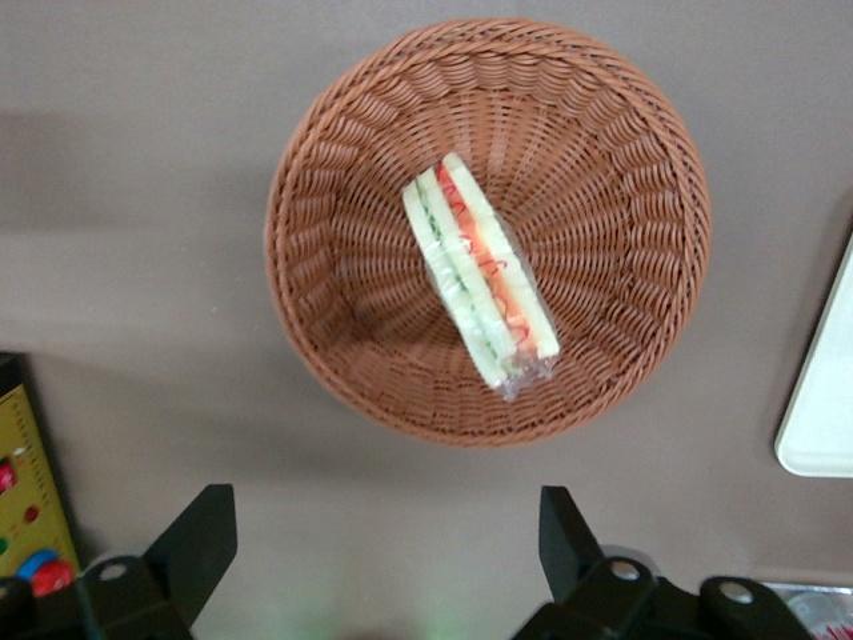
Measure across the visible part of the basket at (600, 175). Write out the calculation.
Actual span ≈ 28.5 cm
Edge pixels: (265, 232), (709, 232)
Apparent span = 709 − 265 = 444 px
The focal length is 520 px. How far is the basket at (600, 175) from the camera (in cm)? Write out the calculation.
Depth = focal length × actual span / apparent span = 520 × 28.5 / 444 = 33.4 cm
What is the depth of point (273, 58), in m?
0.344
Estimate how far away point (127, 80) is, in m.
0.352
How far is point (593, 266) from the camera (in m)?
0.381
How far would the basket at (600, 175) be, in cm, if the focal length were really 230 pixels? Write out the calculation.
Depth = focal length × actual span / apparent span = 230 × 28.5 / 444 = 14.8 cm
